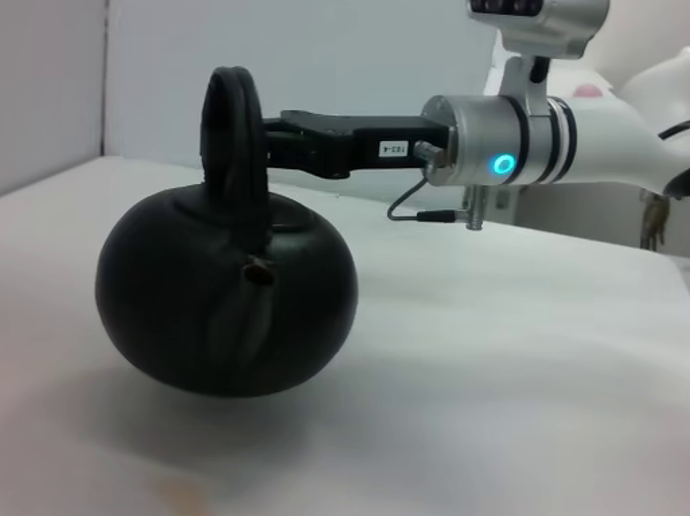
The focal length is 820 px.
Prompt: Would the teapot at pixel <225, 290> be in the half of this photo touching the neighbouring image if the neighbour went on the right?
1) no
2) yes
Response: 1)

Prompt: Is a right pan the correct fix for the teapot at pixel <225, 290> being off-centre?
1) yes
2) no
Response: 2)

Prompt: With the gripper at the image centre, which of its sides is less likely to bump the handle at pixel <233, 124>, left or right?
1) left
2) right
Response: 2)

